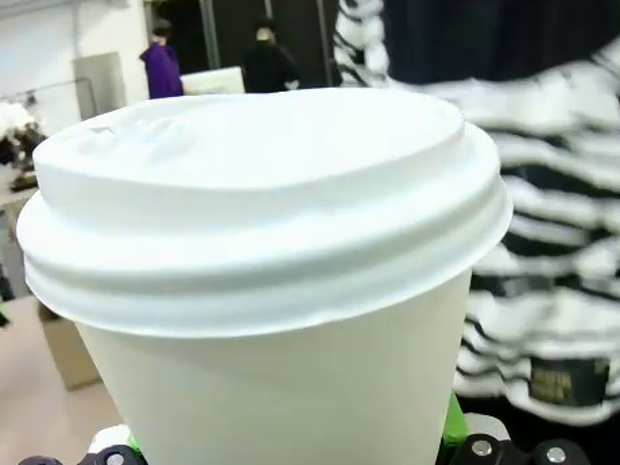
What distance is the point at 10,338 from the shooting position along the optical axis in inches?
25.99

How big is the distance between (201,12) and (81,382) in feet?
20.94

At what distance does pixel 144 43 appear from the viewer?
19.079 feet

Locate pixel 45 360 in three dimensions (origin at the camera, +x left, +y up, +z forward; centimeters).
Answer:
(36.9, -17.8, 60.0)

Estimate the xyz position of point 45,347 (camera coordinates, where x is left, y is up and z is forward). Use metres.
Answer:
(0.388, -0.167, 0.634)

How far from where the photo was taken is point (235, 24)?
614.9 cm

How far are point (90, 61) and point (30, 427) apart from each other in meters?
6.15

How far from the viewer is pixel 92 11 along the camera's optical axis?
5.45 m

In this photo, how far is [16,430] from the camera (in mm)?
458

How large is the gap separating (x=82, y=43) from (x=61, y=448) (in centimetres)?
627.8

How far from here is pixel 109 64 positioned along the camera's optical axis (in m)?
5.67

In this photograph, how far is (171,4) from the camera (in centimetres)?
581.6

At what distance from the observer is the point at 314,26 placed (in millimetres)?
6414

